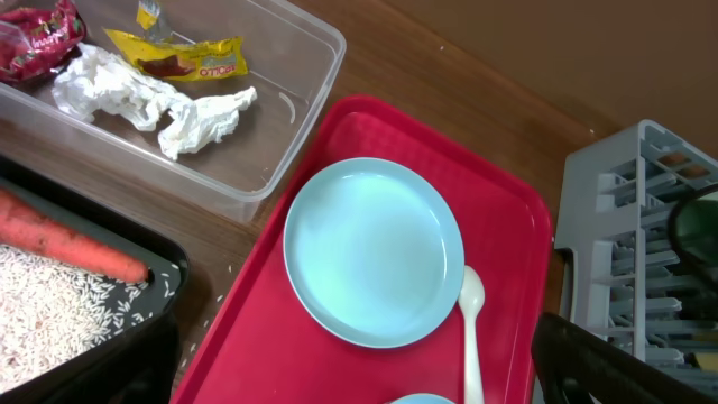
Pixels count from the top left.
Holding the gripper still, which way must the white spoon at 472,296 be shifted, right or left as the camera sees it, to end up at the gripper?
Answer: left
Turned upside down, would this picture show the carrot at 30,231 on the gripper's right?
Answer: yes
